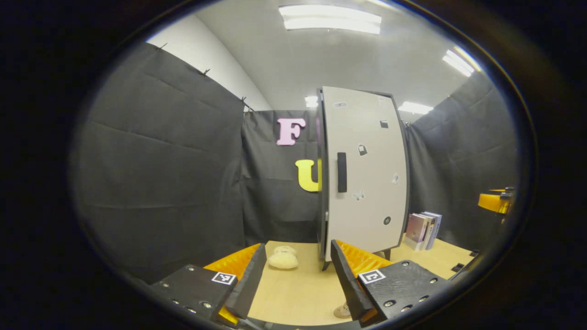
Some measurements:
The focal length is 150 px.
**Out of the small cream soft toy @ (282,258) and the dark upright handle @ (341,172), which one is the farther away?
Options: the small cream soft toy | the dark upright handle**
the small cream soft toy

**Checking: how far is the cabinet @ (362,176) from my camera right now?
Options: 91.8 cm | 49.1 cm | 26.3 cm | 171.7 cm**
49.1 cm

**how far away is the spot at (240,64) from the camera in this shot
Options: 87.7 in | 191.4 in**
87.7 in

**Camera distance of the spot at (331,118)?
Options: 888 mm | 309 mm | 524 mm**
524 mm

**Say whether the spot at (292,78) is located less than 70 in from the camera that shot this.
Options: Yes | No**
No

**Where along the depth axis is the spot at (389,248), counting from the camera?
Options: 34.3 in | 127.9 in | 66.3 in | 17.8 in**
17.8 in

